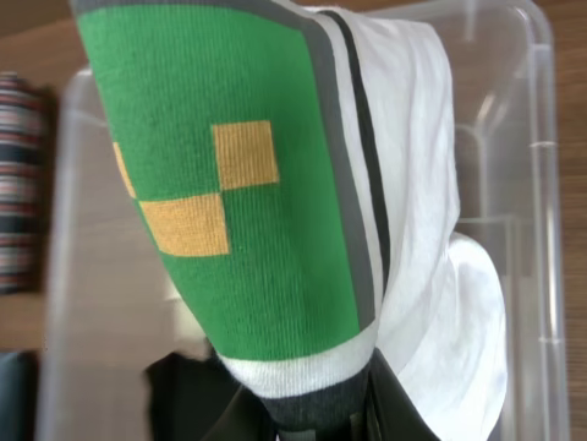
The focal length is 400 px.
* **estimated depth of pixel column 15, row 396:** 41.6 centimeters
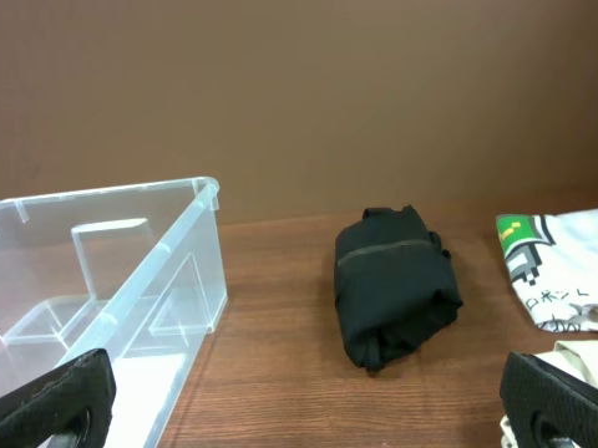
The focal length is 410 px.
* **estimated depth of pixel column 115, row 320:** 23.3 centimeters
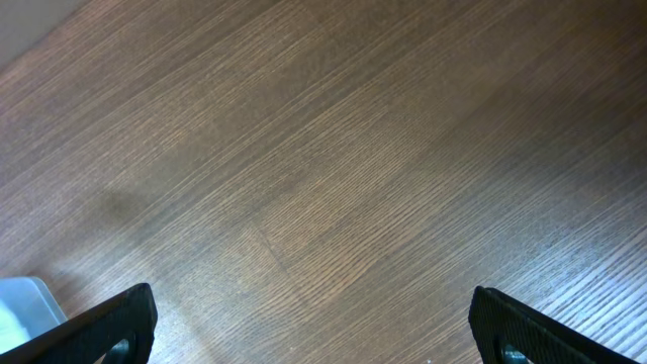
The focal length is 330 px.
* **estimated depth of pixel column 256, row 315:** 29.5 centimeters
